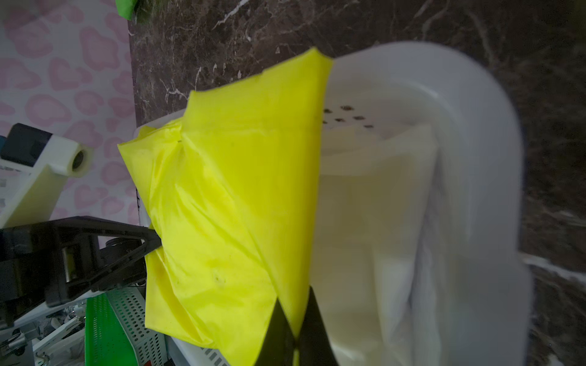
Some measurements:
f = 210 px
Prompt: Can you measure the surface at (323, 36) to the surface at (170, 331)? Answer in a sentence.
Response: The distance separating the surface at (323, 36) and the surface at (170, 331) is roughly 29.8 cm.

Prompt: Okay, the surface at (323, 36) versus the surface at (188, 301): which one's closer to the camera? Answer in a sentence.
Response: Between the surface at (323, 36) and the surface at (188, 301), the one that comes first in depth is the surface at (188, 301).

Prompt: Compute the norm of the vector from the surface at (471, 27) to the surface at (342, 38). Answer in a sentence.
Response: The actual distance between the surface at (471, 27) and the surface at (342, 38) is close to 8.9 cm.

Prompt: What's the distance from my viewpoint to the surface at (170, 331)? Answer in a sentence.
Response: From the look of it, the surface at (170, 331) is 19.6 cm from the camera.

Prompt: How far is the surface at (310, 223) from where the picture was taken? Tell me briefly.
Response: The surface at (310, 223) is at a depth of 7.9 cm.

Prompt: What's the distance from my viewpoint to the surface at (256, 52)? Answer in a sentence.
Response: The camera sees the surface at (256, 52) at a depth of 24.8 cm.

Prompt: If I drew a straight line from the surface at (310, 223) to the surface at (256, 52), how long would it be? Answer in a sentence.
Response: Between the surface at (310, 223) and the surface at (256, 52), the distance is 23.9 cm.

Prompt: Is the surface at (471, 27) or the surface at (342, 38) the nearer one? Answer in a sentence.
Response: Between the surface at (342, 38) and the surface at (471, 27), the nearer to the camera turns out to be the surface at (471, 27).

